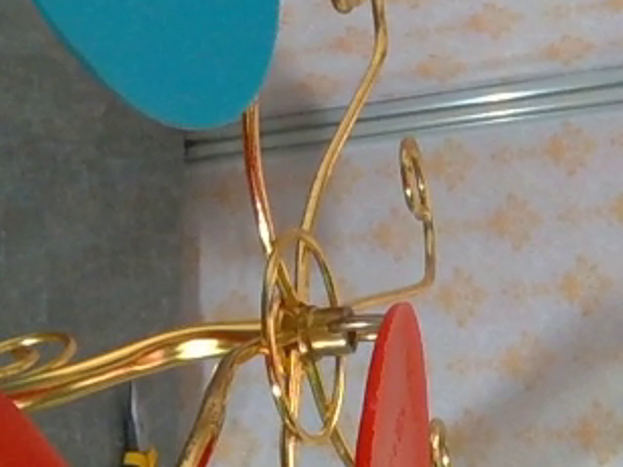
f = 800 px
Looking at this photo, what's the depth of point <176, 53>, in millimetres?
124 millimetres
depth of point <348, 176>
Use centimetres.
87.5 centimetres
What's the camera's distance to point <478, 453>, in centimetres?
76.5 centimetres
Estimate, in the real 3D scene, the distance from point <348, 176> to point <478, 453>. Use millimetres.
323 millimetres
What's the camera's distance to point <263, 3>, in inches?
5.9 inches
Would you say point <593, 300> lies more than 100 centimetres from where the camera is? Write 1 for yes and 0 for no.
0
